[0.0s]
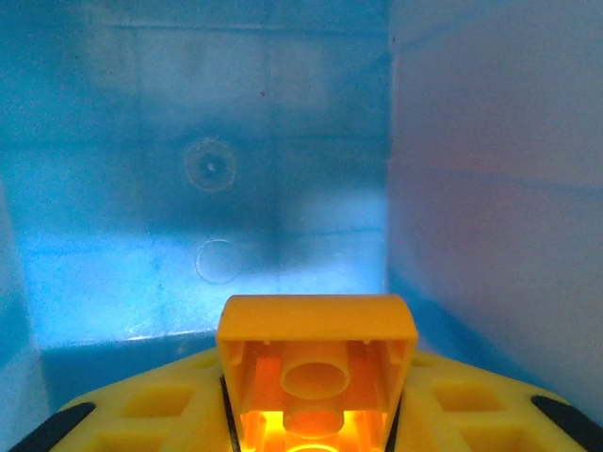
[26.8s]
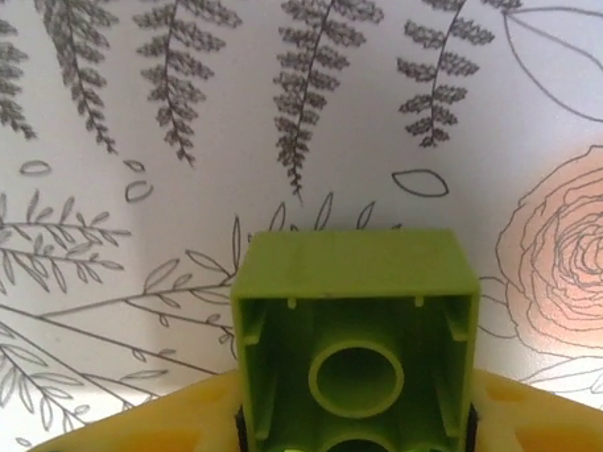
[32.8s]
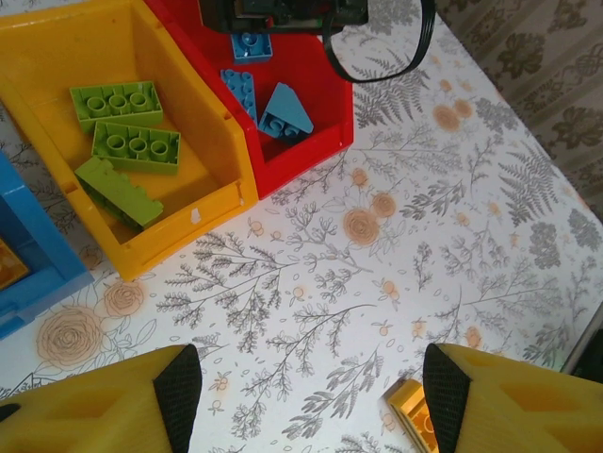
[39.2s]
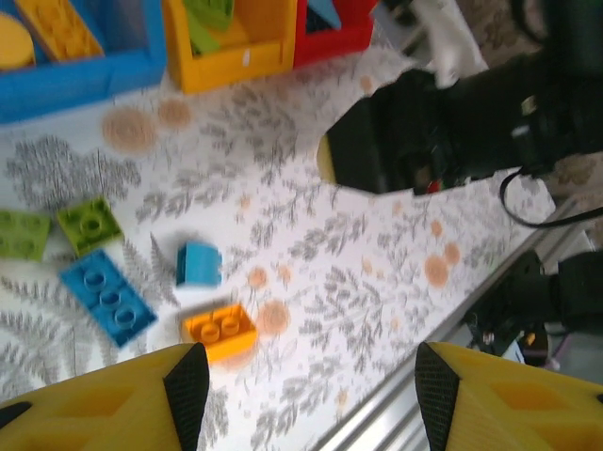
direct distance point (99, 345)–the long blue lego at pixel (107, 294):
1.6 inches
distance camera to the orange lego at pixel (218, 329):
10.7 inches
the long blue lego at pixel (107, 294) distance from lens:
9.7 inches
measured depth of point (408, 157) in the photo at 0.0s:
4.6 inches
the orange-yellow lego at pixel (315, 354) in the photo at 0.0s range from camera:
2.6 inches
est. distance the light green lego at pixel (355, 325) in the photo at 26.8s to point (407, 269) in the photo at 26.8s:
0.4 inches
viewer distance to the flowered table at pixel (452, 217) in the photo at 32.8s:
16.5 inches
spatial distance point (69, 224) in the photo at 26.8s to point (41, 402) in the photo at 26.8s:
1.6 inches
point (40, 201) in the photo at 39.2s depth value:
10.1 inches
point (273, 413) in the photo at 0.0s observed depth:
3.2 inches
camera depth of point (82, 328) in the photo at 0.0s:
4.9 inches
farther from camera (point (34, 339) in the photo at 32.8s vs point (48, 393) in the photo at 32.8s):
point (34, 339) in the photo at 32.8s
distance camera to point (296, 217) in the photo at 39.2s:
14.2 inches
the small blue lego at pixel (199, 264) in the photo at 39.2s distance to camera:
10.7 inches
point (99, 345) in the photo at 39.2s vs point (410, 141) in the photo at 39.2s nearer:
point (410, 141) in the photo at 39.2s
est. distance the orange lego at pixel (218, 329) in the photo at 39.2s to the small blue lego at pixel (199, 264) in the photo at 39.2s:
2.0 inches
